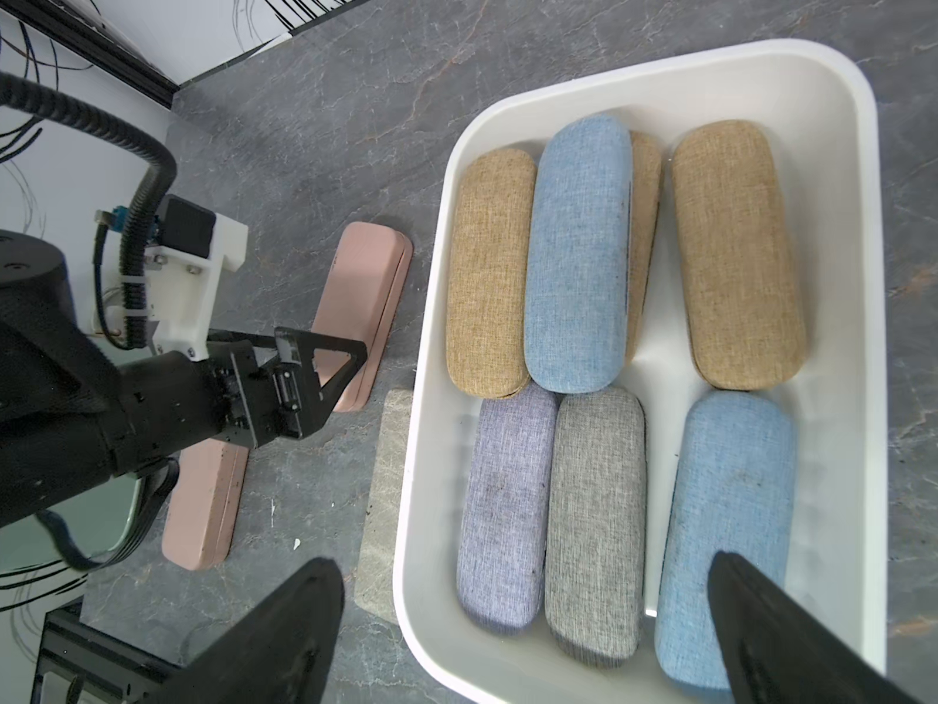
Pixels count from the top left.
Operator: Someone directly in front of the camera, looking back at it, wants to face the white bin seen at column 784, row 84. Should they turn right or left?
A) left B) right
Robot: A
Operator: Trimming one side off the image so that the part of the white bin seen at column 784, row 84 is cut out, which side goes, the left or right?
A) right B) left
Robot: A
